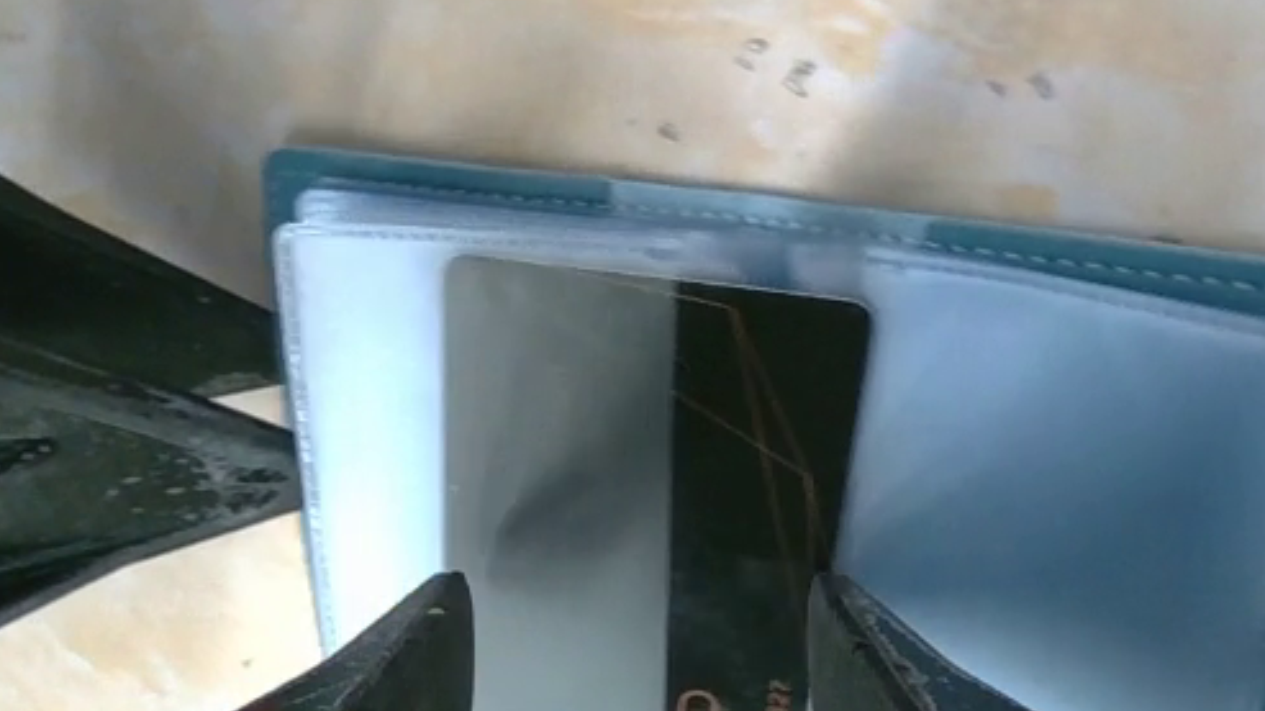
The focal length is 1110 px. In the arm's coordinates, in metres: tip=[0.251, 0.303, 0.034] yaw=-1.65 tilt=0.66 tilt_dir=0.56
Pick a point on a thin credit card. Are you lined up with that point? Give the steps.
Thin credit card: pixel (650, 399)
Going straight down, the gripper lands at: (658, 574)
Error right in the image ≈ -0.001 m
Error up in the image ≈ 0.026 m
Image right, in the arm's axes = (cos(yaw), sin(yaw)) = (cos(-1.65), sin(-1.65)) = (-0.079, -0.997)
Image up, in the arm's axes = (-sin(yaw), cos(yaw)) = (0.997, -0.079)
Move = error right * image right + error up * image up = -0.001 * (-0.079, -0.997) + 0.026 * (0.997, -0.079) = (0.026, -0.001) m
Target = tip + move = (0.251, 0.303) + (0.026, -0.001) = (0.277, 0.302) m
Length of the move = sqrt(0.026^2 + (-0.001)^2) = 0.026 m
Lined up (within 0.02 m)? 0.026 >= 0.02, so no
